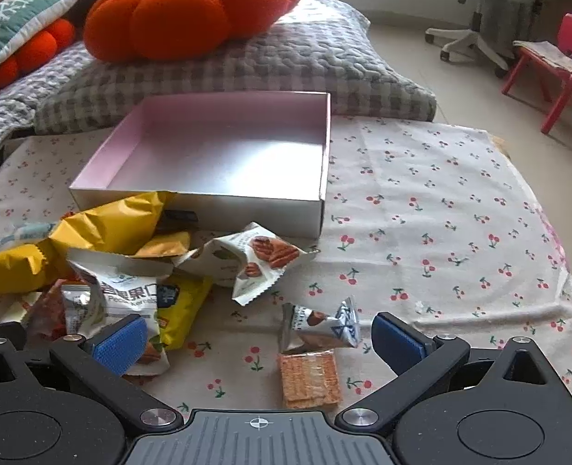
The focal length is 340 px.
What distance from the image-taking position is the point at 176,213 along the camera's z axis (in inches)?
11.84

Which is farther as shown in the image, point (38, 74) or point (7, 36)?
point (38, 74)

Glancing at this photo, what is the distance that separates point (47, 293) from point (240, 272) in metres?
0.175

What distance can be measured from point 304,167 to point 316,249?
11.3cm

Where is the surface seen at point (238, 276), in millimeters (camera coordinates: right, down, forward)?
(-31, 29, 223)

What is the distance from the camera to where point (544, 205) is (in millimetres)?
790

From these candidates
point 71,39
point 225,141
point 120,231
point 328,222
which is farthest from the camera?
point 71,39

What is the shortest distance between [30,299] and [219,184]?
0.224 m

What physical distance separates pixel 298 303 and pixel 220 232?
102mm

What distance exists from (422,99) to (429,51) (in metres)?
1.516

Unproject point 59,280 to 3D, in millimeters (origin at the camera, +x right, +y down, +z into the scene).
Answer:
(-195, 42, 251)

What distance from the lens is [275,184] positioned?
35.4 cm

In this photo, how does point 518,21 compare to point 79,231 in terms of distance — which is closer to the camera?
point 79,231

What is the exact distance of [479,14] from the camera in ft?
4.490

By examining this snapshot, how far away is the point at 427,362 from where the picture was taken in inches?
2.92

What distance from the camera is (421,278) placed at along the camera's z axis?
274mm

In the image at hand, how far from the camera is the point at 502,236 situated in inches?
11.89

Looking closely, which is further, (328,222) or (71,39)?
(71,39)

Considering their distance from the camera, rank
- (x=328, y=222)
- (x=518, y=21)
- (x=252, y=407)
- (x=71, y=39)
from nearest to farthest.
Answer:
(x=252, y=407) → (x=328, y=222) → (x=71, y=39) → (x=518, y=21)

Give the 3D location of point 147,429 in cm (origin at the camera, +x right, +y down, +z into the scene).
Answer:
(-2.4, 3.6, 5.1)

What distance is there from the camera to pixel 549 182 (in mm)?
855

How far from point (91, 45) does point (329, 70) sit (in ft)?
1.202

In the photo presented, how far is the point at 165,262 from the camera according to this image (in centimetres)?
24.4
